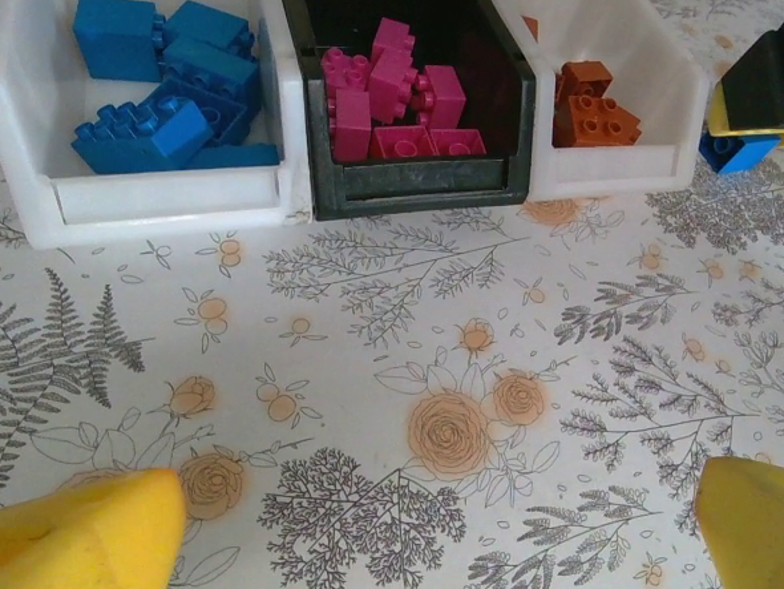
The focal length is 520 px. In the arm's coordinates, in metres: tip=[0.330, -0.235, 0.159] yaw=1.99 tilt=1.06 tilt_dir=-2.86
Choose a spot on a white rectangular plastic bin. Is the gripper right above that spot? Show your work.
White rectangular plastic bin: at (69, 206)
Going straight down, the gripper lands at: (359, 573)
Error right in the picture: about -0.137 m
Error up in the picture: about 0.132 m
Picture right, in the arm's axes = (cos(yaw), sin(yaw)) = (cos(1.99), sin(1.99)) = (-0.407, 0.913)
Picture up, in the arm's axes = (-sin(yaw), cos(yaw)) = (-0.913, -0.407)
Move = error right * picture right + error up * picture up = -0.137 * (-0.407, 0.913) + 0.132 * (-0.913, -0.407) = (-0.065, -0.179) m
Goal = tip + move = (0.330, -0.235) + (-0.065, -0.179) = (0.265, -0.414) m
Distance to move = sqrt((-0.065)^2 + (-0.179)^2) = 0.190 m
Lined up (within 0.02 m)? 0.190 >= 0.02, so no
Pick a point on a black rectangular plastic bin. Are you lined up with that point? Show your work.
Black rectangular plastic bin: at (453, 19)
Going straight down, the gripper lands at: (359, 573)
Error right in the picture: about 0.033 m
Error up in the picture: about 0.304 m
Picture right, in the arm's axes = (cos(yaw), sin(yaw)) = (cos(1.99), sin(1.99)) = (-0.407, 0.913)
Picture up, in the arm's axes = (-sin(yaw), cos(yaw)) = (-0.913, -0.407)
Move = error right * picture right + error up * picture up = 0.033 * (-0.407, 0.913) + 0.304 * (-0.913, -0.407) = (-0.291, -0.094) m
Goal = tip + move = (0.330, -0.235) + (-0.291, -0.094) = (0.039, -0.329) m
Distance to move = sqrt((-0.291)^2 + (-0.094)^2) = 0.306 m
Lined up (within 0.02 m)? 0.306 >= 0.02, so no
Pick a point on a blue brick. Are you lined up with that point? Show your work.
Blue brick: at (116, 32)
Going straight down, the gripper lands at: (359, 573)
Error right in the picture: about -0.157 m
Error up in the picture: about 0.258 m
Picture right, in the arm's axes = (cos(yaw), sin(yaw)) = (cos(1.99), sin(1.99)) = (-0.407, 0.913)
Picture up, in the arm's axes = (-sin(yaw), cos(yaw)) = (-0.913, -0.407)
Move = error right * picture right + error up * picture up = -0.157 * (-0.407, 0.913) + 0.258 * (-0.913, -0.407) = (-0.172, -0.248) m
Goal = tip + move = (0.330, -0.235) + (-0.172, -0.248) = (0.158, -0.483) m
Distance to move = sqrt((-0.172)^2 + (-0.248)^2) = 0.302 m
Lined up (within 0.02 m)? 0.302 >= 0.02, so no
